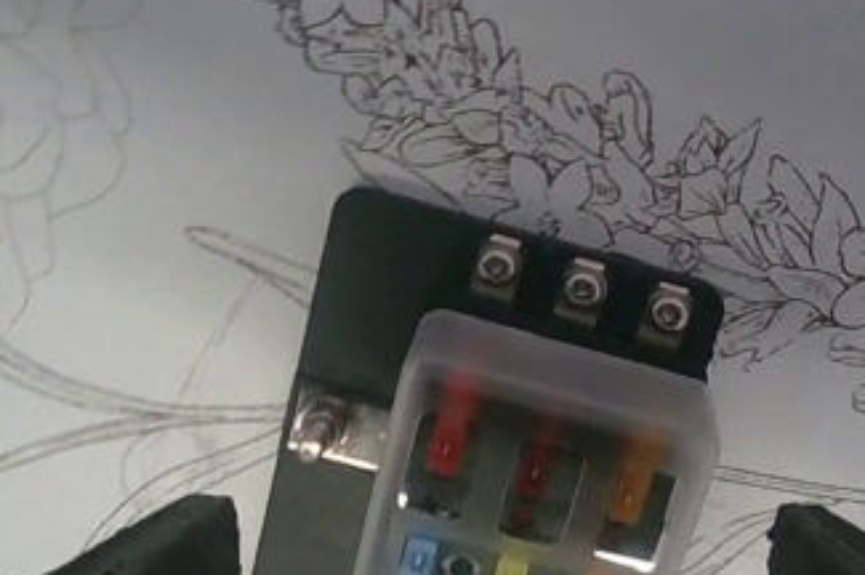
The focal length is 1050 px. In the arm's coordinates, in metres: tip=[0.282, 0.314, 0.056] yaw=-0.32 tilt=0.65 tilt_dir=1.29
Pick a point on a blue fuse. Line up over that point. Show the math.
Blue fuse: at (419, 552)
Going straight down, the gripper lands at: (487, 488)
Offset right in the image ≈ -0.011 m
Offset up in the image ≈ -0.011 m
Image right, in the arm's axes = (cos(yaw), sin(yaw)) = (cos(-0.32), sin(-0.32)) = (0.949, -0.315)
Image up, in the arm's axes = (-sin(yaw), cos(yaw)) = (0.315, 0.949)
Move = offset right × image right + offset up × image up = -0.011 × (0.949, -0.315) + (-0.011) × (0.315, 0.949) = (-0.014, -0.007) m
Goal = tip + move = (0.282, 0.314) + (-0.014, -0.007) = (0.268, 0.307) m
Length of the move = √((-0.014)² + (-0.007)²) = 0.016 m
Lined up already (within 0.02 m)? 0.016 < 0.02, so yes
